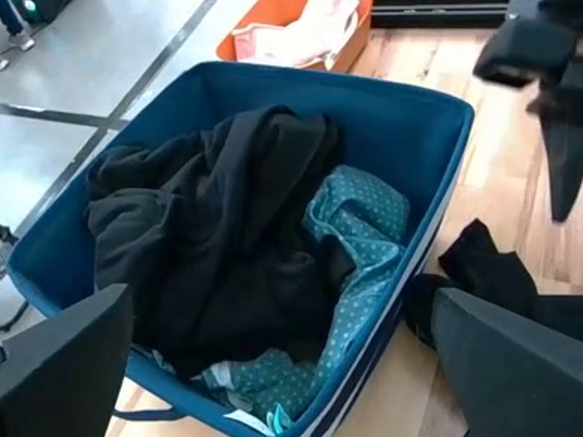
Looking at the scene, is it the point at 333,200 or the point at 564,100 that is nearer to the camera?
the point at 564,100

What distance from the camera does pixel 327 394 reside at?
0.262m

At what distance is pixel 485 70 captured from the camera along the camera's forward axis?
31.4 cm

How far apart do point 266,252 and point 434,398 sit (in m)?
0.167

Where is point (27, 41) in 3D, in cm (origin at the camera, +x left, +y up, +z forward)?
(168.2, 113.4, 293.2)

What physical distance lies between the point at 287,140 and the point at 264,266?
10.5 centimetres

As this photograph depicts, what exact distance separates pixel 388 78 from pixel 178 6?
2571 millimetres

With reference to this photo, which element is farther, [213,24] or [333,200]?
[213,24]

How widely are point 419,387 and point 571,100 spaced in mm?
222

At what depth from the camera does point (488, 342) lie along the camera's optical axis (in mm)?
90

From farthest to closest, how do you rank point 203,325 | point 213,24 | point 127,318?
point 213,24 > point 203,325 > point 127,318

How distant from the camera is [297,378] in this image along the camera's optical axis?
36.5cm

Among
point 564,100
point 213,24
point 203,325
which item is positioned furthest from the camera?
point 213,24

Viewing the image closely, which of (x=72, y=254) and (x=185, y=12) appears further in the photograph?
(x=185, y=12)

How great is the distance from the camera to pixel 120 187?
405 millimetres

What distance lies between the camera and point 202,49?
2443 mm

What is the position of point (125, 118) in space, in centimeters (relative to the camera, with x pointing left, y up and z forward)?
(77.6, 46.8, 220.2)

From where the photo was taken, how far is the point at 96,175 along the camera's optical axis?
41.2cm

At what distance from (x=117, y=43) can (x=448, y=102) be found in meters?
2.744

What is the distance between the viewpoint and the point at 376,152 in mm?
436

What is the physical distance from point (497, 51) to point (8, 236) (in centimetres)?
150.2

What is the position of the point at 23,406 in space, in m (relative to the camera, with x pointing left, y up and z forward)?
(0.035, -0.025, 0.059)

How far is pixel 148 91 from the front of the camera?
91.01 inches
